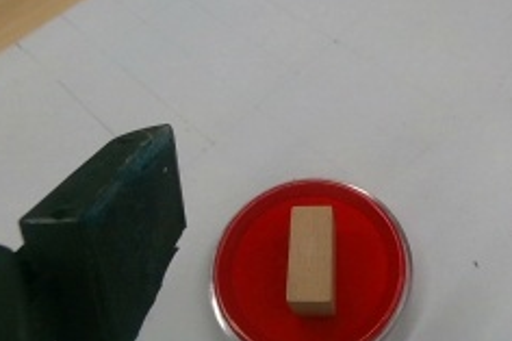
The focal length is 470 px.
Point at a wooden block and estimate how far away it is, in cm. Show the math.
Position in the image: (309, 276)
Edge pixels: (311, 207), (311, 316)
Size in pixels = 316 − 207 = 109 px
True size ≈ 3.8 cm
Depth = focal length × true size ÷ size in pixels = 470 × 3.8 ÷ 109 = 16.4 cm
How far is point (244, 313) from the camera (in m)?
0.179
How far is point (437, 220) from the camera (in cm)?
20.6
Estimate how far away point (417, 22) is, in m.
0.265
